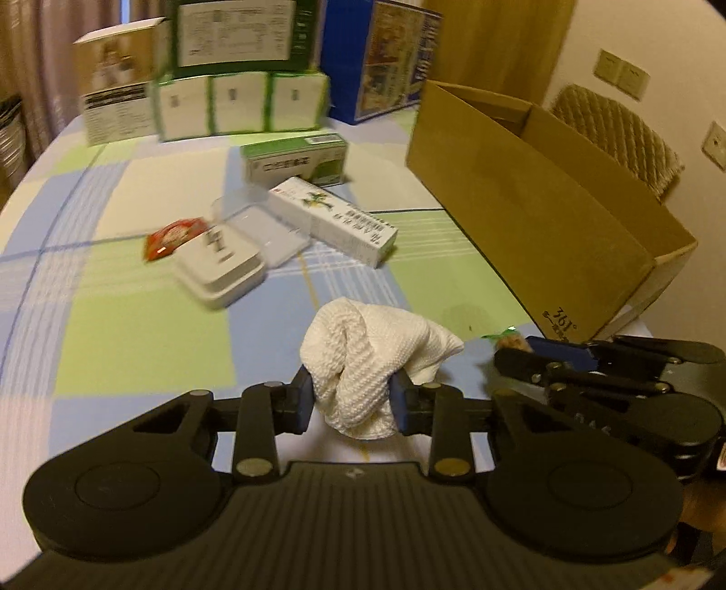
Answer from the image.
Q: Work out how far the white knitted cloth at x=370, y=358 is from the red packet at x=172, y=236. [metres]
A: 0.240 metres
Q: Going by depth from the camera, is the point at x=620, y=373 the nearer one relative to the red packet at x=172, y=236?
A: yep
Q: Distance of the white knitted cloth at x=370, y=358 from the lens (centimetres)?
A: 13.8 centimetres
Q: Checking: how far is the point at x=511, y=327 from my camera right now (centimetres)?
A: 28.5 centimetres
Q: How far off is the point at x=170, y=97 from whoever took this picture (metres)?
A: 0.370 metres
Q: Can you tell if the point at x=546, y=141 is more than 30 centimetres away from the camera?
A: yep
